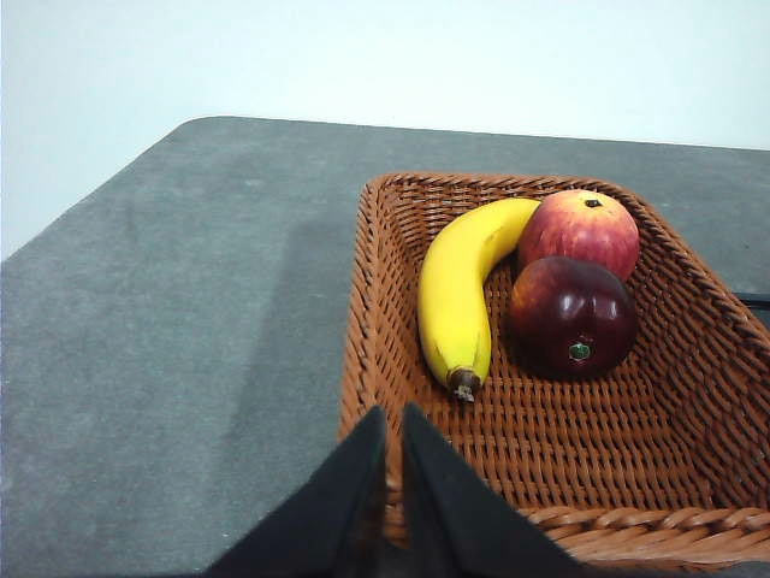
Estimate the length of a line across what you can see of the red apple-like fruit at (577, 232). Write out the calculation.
Actual size ≈ 6.4 cm
Edges: (525, 227), (637, 238)
Apparent size = √((637 - 525)² + (238 - 227)²) = 113 px
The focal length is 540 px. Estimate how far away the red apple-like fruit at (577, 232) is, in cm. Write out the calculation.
Depth = focal length × actual size / apparent size = 540 × 6.4 / 113 = 30.6 cm
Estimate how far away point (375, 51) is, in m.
0.65
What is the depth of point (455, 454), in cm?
9.7
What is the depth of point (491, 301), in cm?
35.2
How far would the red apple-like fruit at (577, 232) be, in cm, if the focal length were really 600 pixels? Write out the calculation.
Depth = focal length × actual size / apparent size = 600 × 6.4 / 113 = 34.0 cm
